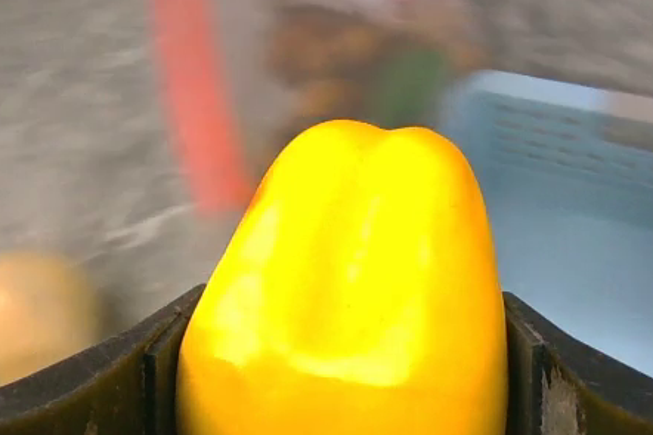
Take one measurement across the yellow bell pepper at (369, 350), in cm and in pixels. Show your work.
Physical size ≈ 6.2 cm
Endpoints: (187, 333), (506, 363)
Size in the image = √((506 − 187)² + (363 − 333)²) = 320 px
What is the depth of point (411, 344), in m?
0.103
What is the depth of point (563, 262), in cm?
31.5
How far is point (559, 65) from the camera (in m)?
0.341
